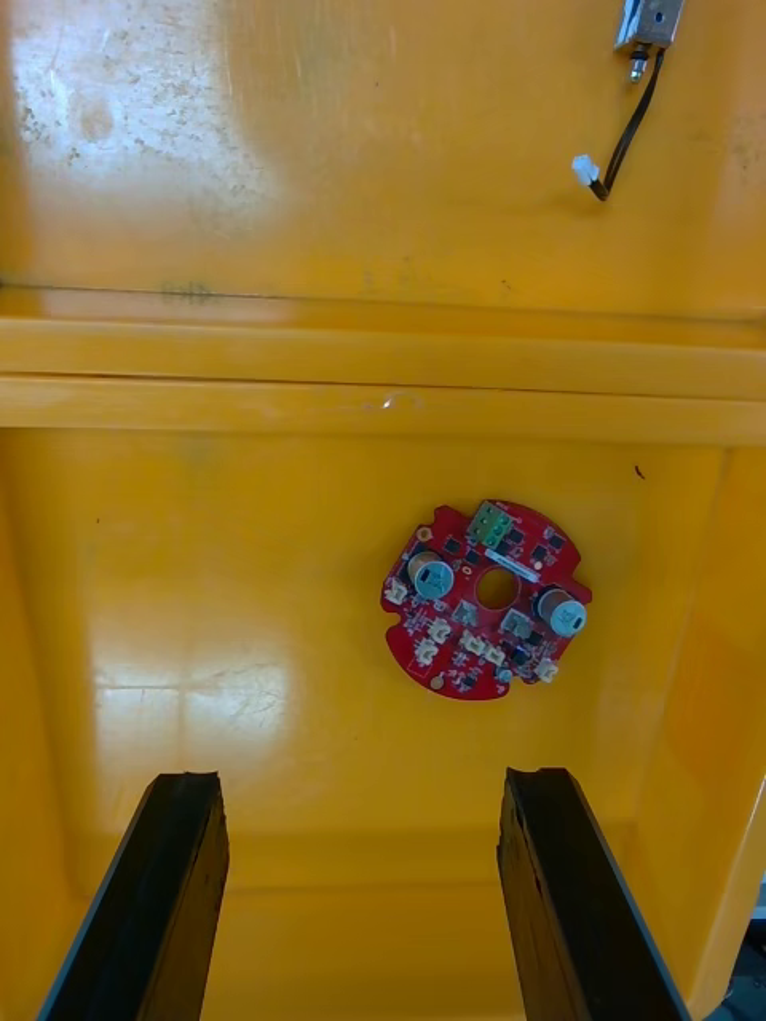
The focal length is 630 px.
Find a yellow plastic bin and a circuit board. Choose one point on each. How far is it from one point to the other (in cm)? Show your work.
Yellow plastic bin: pixel (187, 519), depth ≈ 25.9 cm
Circuit board: pixel (442, 632), depth ≈ 27.0 cm
Offset across the image ≈ 11.8 cm
Depth offset = 27.0 - 25.9 = 1.1 cm
Distance = √(offset across the image² + depth offset²) = √(11.8² + 1.1²) = 11.9 cm
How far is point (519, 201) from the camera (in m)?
0.23
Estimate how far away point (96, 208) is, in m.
0.22
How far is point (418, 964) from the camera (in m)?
0.31
